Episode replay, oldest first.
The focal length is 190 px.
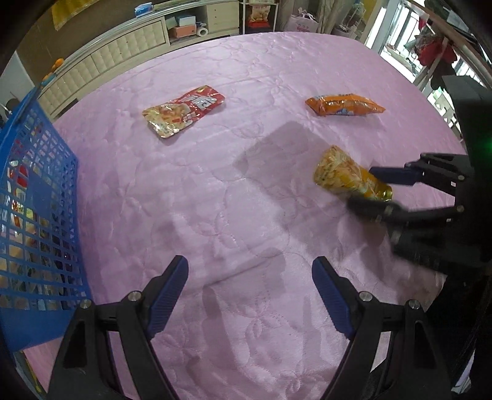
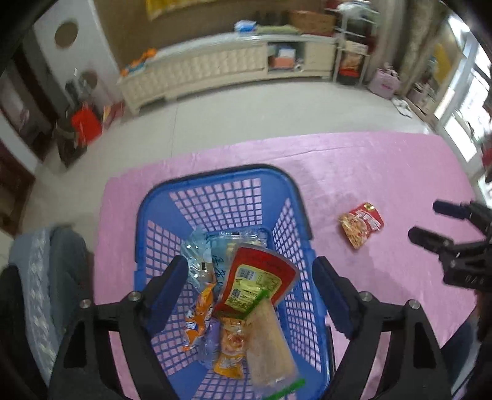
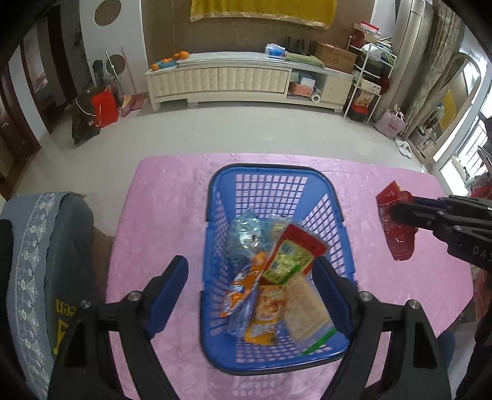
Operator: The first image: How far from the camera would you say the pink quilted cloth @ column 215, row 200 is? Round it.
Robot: ~6 inches
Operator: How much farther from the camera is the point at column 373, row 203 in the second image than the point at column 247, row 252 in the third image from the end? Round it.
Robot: 6 inches
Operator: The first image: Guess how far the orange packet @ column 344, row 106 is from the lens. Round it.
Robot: ~7 inches
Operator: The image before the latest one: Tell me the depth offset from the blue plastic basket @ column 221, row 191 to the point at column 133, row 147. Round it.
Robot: ~33 inches
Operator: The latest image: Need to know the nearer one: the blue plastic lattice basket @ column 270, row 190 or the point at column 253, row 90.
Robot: the blue plastic lattice basket @ column 270, row 190
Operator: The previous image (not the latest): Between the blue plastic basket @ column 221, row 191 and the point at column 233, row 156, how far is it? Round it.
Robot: ~7 inches
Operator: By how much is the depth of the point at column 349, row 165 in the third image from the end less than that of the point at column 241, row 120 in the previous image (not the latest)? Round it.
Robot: 35 inches
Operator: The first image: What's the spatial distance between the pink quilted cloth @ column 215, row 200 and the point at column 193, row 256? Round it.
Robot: ~2 inches
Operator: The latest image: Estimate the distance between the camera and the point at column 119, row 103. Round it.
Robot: ~49 inches
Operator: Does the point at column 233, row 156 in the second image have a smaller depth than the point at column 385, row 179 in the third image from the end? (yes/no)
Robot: no
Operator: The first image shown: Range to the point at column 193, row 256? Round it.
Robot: ~5 inches
